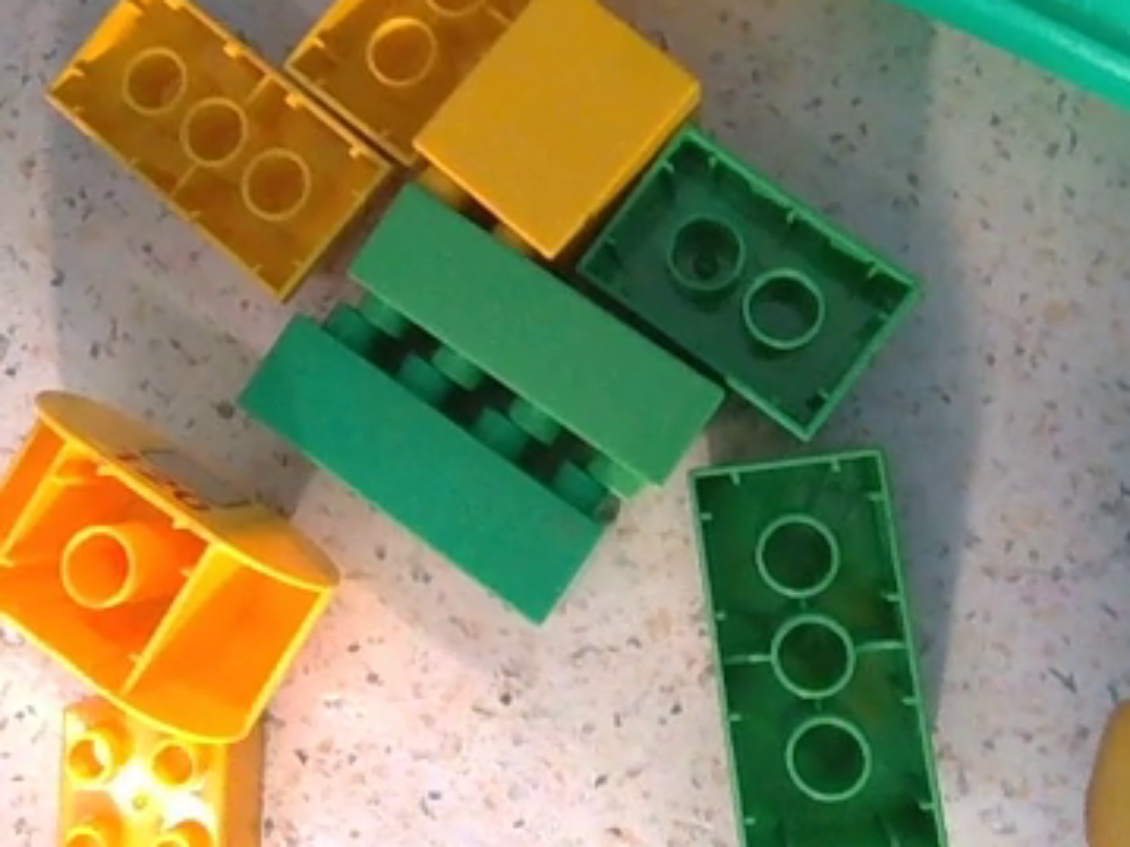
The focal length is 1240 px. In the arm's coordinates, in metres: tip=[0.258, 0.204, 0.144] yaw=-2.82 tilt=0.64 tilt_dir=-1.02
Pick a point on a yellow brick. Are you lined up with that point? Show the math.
Yellow brick: pixel (574, 102)
Going straight down, the gripper lands at: (624, 622)
Offset right in the image ≈ -0.003 m
Offset up in the image ≈ 0.087 m
Image right, in the arm's axes = (cos(yaw), sin(yaw)) = (cos(-2.82), sin(-2.82)) = (-0.949, -0.316)
Image up, in the arm's axes = (-sin(yaw), cos(yaw)) = (0.316, -0.949)
Move = offset right · image right + offset up · image up = -0.003 · (-0.949, -0.316) + 0.087 · (0.316, -0.949) = (0.030, -0.082) m
Target = tip + move = (0.258, 0.204) + (0.030, -0.082) = (0.288, 0.122) m
Length of the move = √(0.030² + (-0.082)²) = 0.087 m
Lined up (within 0.02 m)? 0.087 ≥ 0.02, so no
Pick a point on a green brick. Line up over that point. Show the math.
Green brick: pixel (832, 747)
Going straight down, the gripper lands at: (624, 622)
Offset right in the image ≈ 0.035 m
Offset up in the image ≈ -0.018 m
Image right, in the arm's axes = (cos(yaw), sin(yaw)) = (cos(-2.82), sin(-2.82)) = (-0.949, -0.316)
Image up, in the arm's axes = (-sin(yaw), cos(yaw)) = (0.316, -0.949)
Move = offset right · image right + offset up · image up = 0.035 · (-0.949, -0.316) + (-0.018) · (0.316, -0.949) = (-0.039, 0.006) m
Target = tip + move = (0.258, 0.204) + (-0.039, 0.006) = (0.219, 0.210) m
Length of the move = √((-0.039)² + 0.006²) = 0.039 m
Lined up to begin with (within 0.02 m)? 0.039 ≥ 0.02, so no
